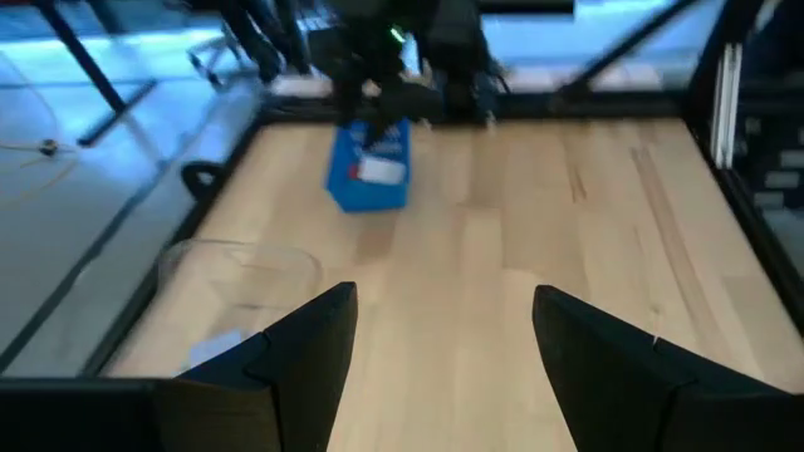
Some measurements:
Prompt: Tell me the distance between the camera and the blue basket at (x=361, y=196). In centimetres, please.
Response: About 54.7 cm

Prompt: to reach the blue basket do the jaws go right?
Response: No

